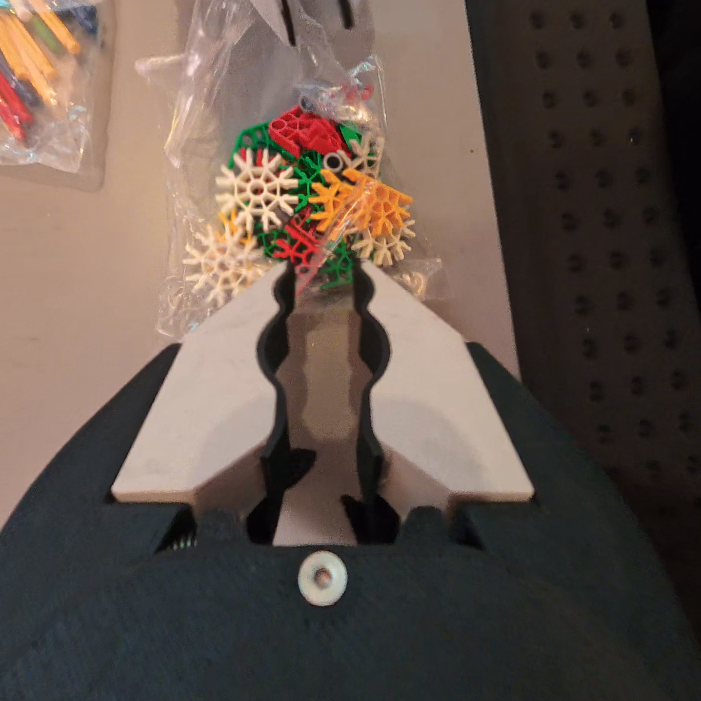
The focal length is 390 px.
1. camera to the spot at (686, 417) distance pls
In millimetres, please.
218 millimetres
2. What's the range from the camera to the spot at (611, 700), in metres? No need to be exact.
0.05 metres
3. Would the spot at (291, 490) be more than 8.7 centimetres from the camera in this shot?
yes
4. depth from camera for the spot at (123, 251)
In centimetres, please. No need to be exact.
18 centimetres
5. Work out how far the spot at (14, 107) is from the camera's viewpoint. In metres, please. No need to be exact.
0.16 metres
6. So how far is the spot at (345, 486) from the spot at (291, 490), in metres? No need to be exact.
0.03 metres
